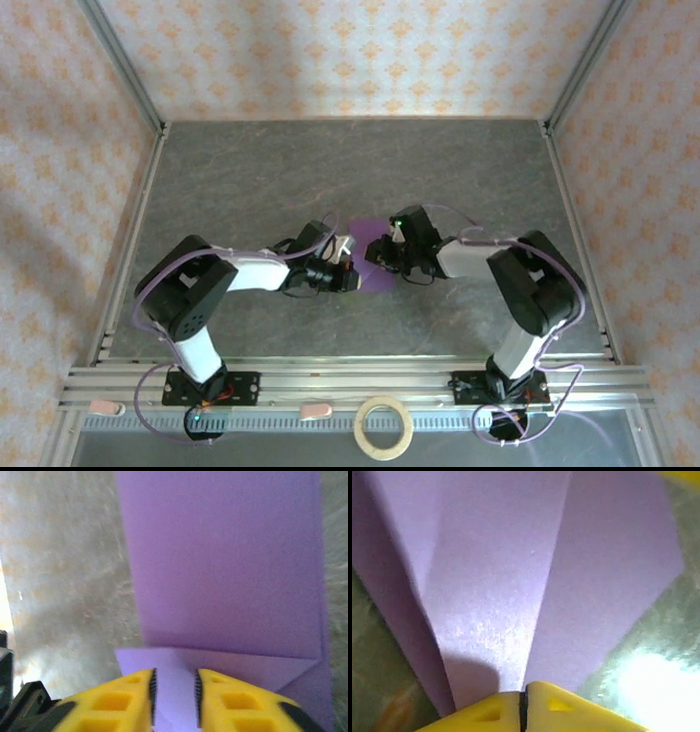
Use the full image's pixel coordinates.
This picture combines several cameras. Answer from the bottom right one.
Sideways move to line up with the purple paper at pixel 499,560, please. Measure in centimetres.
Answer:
left: 0.7
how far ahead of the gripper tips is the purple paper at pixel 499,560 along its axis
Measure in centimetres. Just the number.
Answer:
1.5
